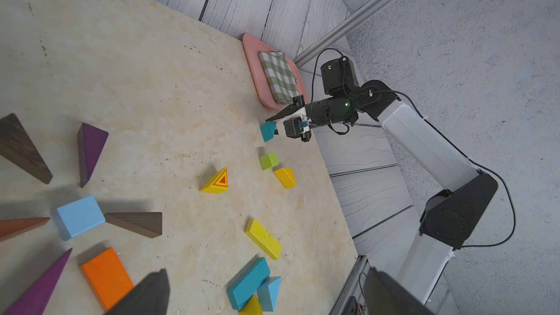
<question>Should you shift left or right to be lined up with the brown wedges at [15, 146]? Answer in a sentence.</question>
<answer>From the hand's current position, the brown wedges at [15, 146] is to the left.</answer>
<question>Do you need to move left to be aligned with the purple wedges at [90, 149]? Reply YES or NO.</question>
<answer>YES</answer>
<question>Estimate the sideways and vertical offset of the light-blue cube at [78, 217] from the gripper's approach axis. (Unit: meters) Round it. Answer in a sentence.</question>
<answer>To center the light-blue cube at [78, 217] on the tool axis, the gripper moves 0.18 m to the left and 0.06 m down.</answer>
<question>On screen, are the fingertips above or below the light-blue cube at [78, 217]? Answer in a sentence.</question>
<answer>In the photo, the fingertips are below the light-blue cube at [78, 217].</answer>
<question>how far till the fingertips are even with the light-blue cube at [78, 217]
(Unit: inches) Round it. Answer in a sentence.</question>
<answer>The approach-axis offset between the TCP and the light-blue cube at [78, 217] is 4 in.</answer>
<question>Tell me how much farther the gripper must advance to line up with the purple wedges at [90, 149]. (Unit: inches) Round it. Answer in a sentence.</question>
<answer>The axial distance from the jaws to the purple wedges at [90, 149] is 6 in.</answer>
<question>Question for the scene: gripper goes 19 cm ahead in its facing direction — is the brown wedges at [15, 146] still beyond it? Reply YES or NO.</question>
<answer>NO</answer>
